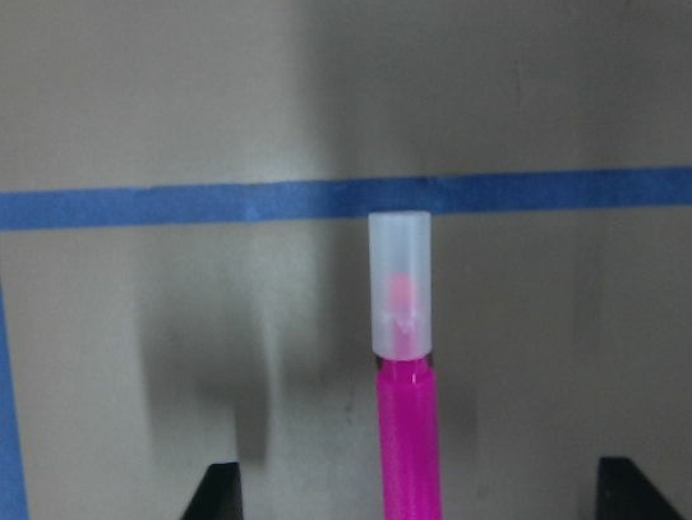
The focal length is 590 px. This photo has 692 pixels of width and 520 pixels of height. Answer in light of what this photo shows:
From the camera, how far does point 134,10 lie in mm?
149

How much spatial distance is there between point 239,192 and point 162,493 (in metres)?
0.09

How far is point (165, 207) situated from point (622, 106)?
0.12 meters

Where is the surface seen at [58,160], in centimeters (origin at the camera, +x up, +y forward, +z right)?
(2.5, 15.4, -7.3)

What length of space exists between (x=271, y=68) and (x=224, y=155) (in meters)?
0.03

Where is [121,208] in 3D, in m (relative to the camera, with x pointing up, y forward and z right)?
(0.013, 0.155, -0.058)

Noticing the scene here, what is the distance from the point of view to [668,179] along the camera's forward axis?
151 mm

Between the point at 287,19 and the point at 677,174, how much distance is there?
4.24 inches

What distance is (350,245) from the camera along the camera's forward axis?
15.6 centimetres

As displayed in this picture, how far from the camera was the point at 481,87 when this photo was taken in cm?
15.0

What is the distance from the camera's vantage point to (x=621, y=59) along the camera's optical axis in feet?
0.49

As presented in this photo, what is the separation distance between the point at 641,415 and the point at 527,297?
0.05 metres

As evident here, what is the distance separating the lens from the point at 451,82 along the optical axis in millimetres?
150

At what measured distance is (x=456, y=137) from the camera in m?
0.15

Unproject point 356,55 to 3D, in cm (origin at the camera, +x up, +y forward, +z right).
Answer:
(5.2, 15.0, 0.3)

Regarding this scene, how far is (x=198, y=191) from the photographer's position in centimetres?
15.4

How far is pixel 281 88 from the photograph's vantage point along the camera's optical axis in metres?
0.15

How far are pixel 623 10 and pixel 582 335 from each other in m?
0.08
